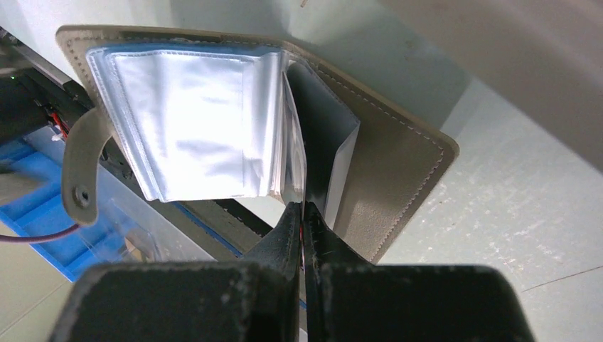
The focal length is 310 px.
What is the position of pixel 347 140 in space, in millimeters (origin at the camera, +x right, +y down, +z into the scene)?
(17, -13, 122)

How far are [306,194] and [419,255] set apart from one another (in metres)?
0.065

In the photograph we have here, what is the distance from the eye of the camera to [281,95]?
13.9 cm

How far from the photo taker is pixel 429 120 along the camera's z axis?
10.8 cm

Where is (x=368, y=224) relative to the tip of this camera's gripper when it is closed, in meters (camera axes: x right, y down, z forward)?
(0.032, 0.008, 0.000)

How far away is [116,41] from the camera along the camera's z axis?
11.1 centimetres

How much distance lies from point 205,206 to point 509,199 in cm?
22.8

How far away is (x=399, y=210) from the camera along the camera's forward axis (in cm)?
13.5

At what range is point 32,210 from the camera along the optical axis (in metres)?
0.489

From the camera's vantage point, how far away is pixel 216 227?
28.7cm

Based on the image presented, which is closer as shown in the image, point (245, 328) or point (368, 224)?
point (245, 328)

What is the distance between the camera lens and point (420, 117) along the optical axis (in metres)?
0.109

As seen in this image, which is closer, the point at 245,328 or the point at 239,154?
the point at 245,328

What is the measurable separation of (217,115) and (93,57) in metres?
0.050

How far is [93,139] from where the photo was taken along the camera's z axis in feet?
0.465

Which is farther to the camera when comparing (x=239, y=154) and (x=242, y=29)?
(x=239, y=154)

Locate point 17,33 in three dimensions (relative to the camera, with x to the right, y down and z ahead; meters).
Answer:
(-0.264, -0.127, 0.280)

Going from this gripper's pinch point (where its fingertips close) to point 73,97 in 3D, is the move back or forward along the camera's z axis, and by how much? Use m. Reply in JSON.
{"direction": "forward", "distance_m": 0.144}

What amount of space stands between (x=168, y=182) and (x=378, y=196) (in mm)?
110

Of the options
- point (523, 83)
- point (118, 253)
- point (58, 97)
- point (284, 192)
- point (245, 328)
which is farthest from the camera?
point (118, 253)

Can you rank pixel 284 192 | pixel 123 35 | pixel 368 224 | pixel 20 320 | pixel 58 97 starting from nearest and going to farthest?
pixel 123 35, pixel 368 224, pixel 284 192, pixel 58 97, pixel 20 320

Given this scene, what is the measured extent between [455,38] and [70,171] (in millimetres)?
159

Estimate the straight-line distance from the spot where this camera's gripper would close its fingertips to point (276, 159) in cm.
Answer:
3.4

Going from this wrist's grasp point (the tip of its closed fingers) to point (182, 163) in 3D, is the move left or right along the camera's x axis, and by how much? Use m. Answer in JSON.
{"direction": "left", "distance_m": 0.062}

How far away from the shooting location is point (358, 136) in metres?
0.127

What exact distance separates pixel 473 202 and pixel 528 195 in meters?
0.018

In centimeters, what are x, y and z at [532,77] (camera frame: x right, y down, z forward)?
(6.3, -2.6, 8.3)
